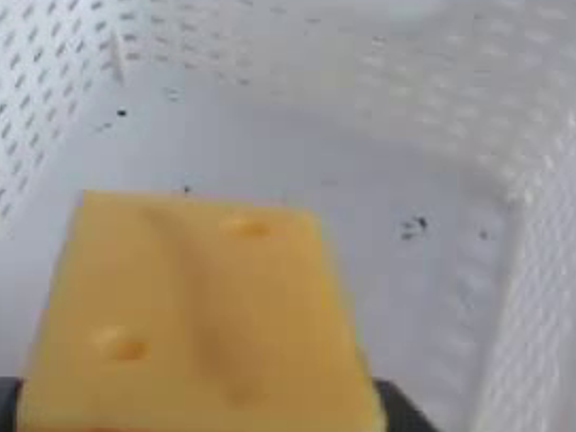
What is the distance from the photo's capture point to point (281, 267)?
0.119m

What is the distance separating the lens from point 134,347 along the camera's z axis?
0.102m

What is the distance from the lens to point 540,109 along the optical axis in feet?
0.863

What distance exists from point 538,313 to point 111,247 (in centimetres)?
12.3

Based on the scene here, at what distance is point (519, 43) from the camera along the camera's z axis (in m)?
0.253

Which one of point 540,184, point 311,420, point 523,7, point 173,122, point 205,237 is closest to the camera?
point 311,420

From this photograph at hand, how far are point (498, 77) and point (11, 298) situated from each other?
134 mm

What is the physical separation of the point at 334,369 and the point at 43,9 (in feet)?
0.589

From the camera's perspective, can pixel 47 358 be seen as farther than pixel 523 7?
No

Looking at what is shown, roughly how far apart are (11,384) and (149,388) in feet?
0.073

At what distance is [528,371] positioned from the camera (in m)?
0.210

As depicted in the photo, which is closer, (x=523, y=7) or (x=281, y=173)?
(x=523, y=7)

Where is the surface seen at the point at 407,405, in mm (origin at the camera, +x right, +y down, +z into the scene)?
(12, 19, 111)

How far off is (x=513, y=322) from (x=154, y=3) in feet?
0.413

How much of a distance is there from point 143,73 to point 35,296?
0.252 feet

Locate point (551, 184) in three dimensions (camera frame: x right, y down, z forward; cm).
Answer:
(6.3, -0.8, 26.2)

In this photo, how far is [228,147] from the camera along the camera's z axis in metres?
0.294

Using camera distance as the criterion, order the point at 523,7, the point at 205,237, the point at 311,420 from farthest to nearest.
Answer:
the point at 523,7 → the point at 205,237 → the point at 311,420

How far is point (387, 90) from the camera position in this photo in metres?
0.281

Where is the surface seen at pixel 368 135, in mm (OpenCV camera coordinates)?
(22, -23, 297)

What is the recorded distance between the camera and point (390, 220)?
0.930 ft

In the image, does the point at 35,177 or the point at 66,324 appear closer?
the point at 66,324

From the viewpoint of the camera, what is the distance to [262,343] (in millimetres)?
105
